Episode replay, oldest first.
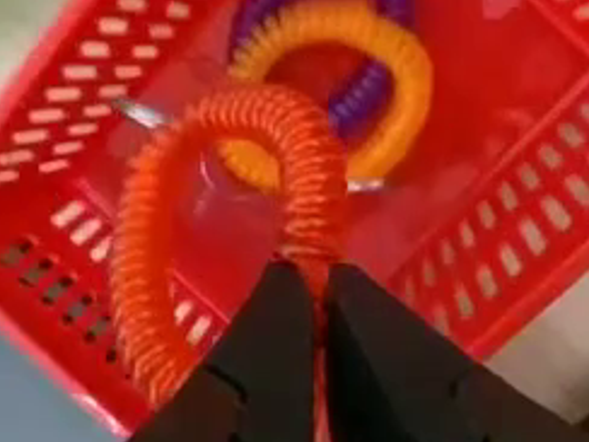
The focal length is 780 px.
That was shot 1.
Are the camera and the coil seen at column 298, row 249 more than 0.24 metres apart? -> no
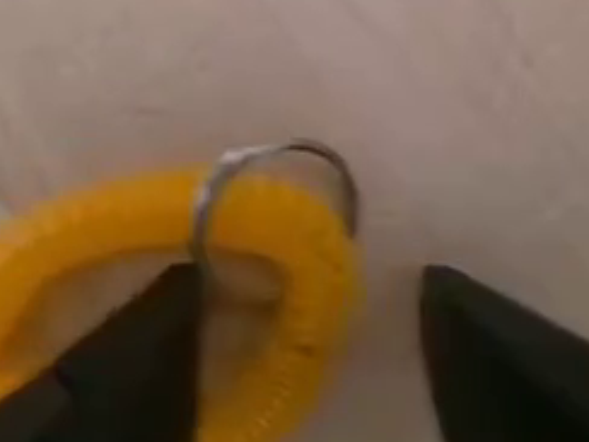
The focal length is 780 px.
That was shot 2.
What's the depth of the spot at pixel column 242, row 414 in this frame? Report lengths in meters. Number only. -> 0.101
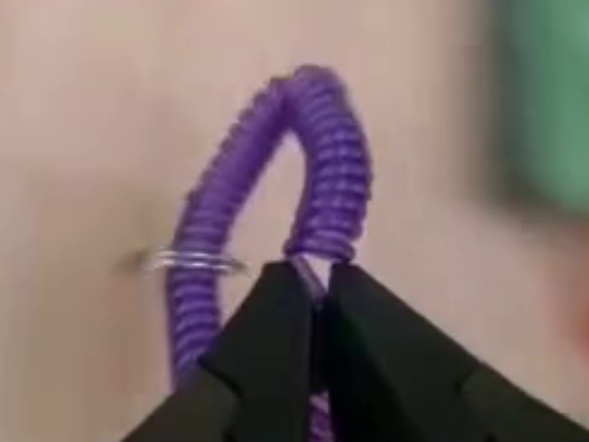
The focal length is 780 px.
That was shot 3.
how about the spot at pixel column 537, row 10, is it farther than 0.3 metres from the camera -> no
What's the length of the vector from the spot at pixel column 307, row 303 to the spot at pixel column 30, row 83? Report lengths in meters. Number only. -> 0.109
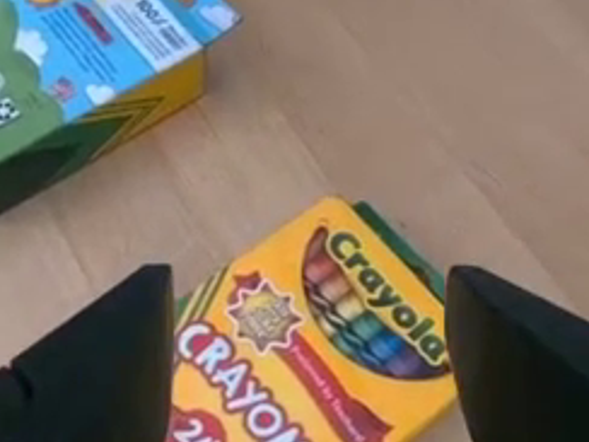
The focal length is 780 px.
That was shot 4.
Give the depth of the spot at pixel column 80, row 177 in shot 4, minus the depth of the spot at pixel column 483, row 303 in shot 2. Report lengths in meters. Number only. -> 0.185
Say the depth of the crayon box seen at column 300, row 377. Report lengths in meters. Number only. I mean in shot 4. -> 0.231
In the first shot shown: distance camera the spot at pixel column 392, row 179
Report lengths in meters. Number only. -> 0.217
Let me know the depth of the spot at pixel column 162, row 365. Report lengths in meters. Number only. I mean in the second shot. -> 0.074
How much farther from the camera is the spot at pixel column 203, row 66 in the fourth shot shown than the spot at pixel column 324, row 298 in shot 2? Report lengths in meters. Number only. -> 0.188
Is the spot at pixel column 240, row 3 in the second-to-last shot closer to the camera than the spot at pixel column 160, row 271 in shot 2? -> no
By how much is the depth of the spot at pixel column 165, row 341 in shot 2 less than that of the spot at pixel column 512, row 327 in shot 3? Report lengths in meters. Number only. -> 0.103
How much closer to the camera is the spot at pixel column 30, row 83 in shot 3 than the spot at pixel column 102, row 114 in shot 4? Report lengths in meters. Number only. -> 0.094
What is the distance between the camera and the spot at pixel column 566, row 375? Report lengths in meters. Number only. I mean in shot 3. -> 0.183
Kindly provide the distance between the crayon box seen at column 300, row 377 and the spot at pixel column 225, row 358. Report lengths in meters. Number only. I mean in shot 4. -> 0.022
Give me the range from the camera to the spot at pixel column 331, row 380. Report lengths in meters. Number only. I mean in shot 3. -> 0.095
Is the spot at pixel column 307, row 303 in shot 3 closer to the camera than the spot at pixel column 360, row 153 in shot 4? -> yes
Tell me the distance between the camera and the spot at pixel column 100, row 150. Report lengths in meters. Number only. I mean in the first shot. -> 0.226
